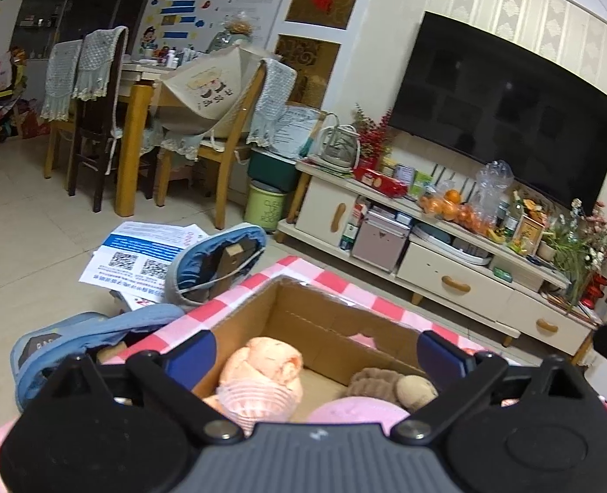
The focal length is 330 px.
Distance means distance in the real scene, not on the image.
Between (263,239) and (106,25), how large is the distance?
345.2cm

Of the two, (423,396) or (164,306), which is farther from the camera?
(164,306)

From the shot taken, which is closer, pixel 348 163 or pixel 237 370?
pixel 237 370

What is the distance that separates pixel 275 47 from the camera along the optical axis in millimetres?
1595

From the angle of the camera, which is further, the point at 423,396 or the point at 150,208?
the point at 150,208

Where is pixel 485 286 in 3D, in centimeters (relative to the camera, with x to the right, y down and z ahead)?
(76.4, 16.6, 121.4)

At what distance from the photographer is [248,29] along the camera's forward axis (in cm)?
146.6

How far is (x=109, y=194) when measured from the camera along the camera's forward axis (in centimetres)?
153.4

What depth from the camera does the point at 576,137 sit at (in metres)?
1.05

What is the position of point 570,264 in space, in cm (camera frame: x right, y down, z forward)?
(122.1, 7.3, 112.1)

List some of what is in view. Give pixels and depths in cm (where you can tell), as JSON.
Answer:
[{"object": "brown furry plush toy", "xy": [386, 383], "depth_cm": 26.9}, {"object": "TV cabinet", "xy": [446, 266], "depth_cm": 126.6}, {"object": "orange plush toy", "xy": [263, 366], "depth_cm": 24.5}, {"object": "open cardboard box", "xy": [315, 318], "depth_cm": 31.0}, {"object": "red-checked tablecloth", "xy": [250, 283]}]

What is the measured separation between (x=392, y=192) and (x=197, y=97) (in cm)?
92.0

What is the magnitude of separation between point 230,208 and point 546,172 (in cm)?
165.9

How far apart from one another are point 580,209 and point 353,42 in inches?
54.84

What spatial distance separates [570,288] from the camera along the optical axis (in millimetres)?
1089

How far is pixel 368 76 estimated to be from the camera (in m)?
1.45

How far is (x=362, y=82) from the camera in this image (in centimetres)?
147.4

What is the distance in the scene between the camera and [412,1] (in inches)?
48.44
